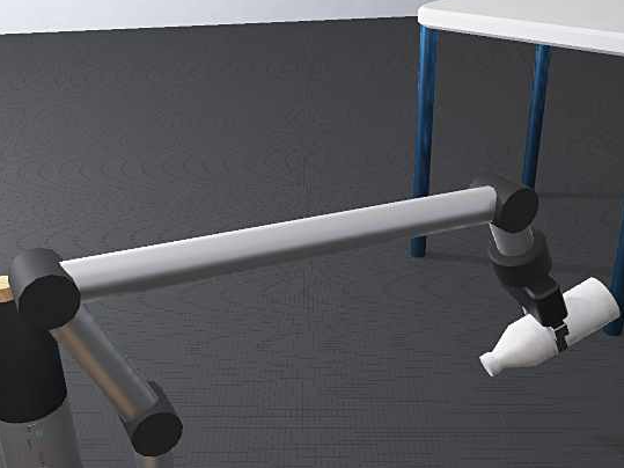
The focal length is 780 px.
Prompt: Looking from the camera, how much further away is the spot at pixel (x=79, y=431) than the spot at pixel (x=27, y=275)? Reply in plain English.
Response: Behind the spot at pixel (x=27, y=275), at a greater camera distance, sits the spot at pixel (x=79, y=431), by 39.0 centimetres.

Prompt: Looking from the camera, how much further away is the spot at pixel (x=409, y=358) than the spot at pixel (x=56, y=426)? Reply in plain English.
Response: Behind the spot at pixel (x=56, y=426), at a greater camera distance, sits the spot at pixel (x=409, y=358), by 34.2 centimetres.

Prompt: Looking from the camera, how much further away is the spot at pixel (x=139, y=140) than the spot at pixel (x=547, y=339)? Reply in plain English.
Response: Behind the spot at pixel (x=547, y=339), at a greater camera distance, sits the spot at pixel (x=139, y=140), by 110.6 centimetres.

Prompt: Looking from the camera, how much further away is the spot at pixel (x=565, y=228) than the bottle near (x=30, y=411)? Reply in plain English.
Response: Behind the bottle near (x=30, y=411), at a greater camera distance, sits the spot at pixel (x=565, y=228), by 76.1 centimetres.

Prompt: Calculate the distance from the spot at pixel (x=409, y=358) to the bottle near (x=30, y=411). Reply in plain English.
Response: Measured in 3D, the distance from the spot at pixel (x=409, y=358) to the bottle near (x=30, y=411) is 59.1 centimetres.

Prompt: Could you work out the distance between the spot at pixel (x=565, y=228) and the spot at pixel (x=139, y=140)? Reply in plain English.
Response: The segment joining the spot at pixel (x=565, y=228) and the spot at pixel (x=139, y=140) has a length of 115.1 centimetres.

